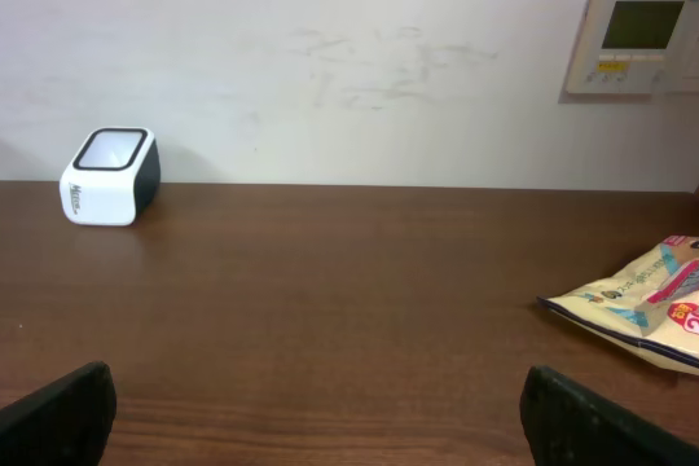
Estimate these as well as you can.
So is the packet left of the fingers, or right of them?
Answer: right
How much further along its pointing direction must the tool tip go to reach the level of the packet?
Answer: 22.2 centimeters
